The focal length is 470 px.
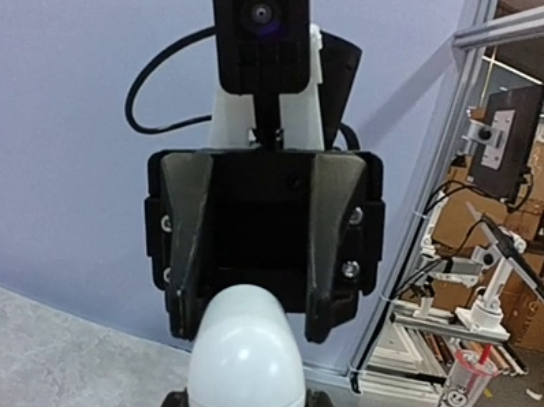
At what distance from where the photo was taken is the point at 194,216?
0.149 m

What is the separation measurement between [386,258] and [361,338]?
7.15 inches

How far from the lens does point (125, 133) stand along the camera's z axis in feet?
2.732

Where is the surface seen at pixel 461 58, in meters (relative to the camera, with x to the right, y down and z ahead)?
(0.364, -0.271, 0.808)

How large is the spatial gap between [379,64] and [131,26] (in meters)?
0.462

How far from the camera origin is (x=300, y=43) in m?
0.164

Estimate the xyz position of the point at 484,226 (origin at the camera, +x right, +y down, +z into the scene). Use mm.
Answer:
(430, 50, 878)

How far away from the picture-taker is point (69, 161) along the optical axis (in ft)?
2.770

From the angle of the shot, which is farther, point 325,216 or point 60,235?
point 60,235

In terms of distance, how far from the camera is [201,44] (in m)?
0.793

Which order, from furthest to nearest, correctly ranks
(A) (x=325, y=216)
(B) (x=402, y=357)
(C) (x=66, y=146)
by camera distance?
(B) (x=402, y=357) > (C) (x=66, y=146) > (A) (x=325, y=216)

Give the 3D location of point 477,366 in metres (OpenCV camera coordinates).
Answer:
(0.371, 0.296, 0.752)

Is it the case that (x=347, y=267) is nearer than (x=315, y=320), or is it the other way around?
(x=315, y=320)

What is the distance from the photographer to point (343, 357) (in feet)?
3.125

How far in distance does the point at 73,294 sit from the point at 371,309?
2.022ft

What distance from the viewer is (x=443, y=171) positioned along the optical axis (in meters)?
0.847

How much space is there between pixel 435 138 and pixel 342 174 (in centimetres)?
74.2

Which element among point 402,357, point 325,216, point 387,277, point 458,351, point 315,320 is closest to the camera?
point 315,320

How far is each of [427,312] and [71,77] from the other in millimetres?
1183

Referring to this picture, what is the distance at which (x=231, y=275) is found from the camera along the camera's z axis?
7.59 inches

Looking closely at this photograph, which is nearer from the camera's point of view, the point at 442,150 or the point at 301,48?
the point at 301,48

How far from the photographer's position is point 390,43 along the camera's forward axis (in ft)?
2.631

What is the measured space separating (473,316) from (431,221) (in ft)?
2.254
